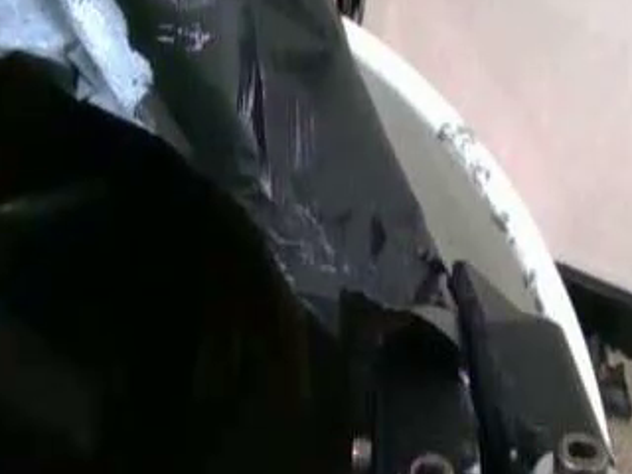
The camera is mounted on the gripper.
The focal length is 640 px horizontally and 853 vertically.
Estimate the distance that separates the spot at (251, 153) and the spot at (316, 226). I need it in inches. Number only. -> 0.6
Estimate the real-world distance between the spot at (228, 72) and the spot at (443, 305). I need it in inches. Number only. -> 2.1
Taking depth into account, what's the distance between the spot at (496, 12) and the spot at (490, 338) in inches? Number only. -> 13.6
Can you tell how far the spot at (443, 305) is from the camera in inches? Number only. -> 4.8
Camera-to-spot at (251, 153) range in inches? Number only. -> 5.1
